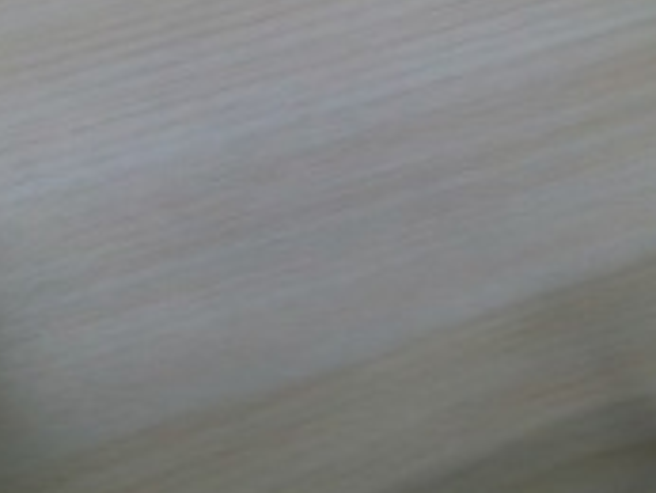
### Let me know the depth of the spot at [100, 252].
10.7 cm

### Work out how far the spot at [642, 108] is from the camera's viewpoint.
12.2 cm

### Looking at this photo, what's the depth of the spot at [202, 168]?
11.2 cm

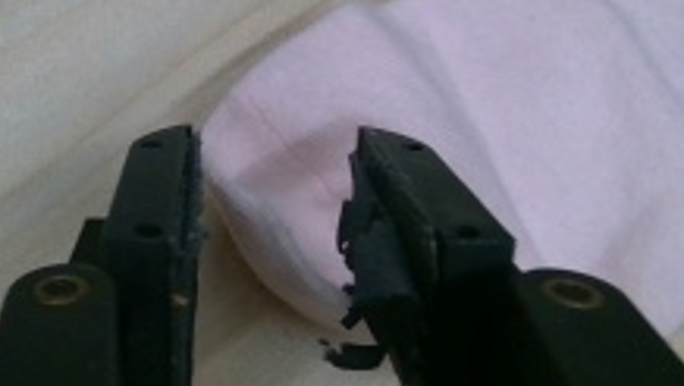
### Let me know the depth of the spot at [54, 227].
11.5 cm

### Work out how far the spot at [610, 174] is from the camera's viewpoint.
14.2 cm

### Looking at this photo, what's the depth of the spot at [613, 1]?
15.8 cm

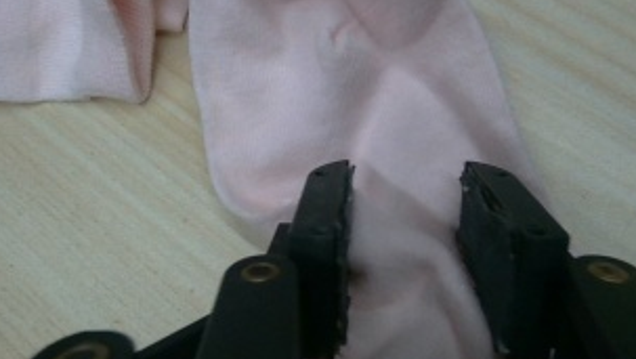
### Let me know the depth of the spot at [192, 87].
13.1 cm

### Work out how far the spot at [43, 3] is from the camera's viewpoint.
14.5 cm

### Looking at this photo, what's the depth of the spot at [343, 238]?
7.9 cm

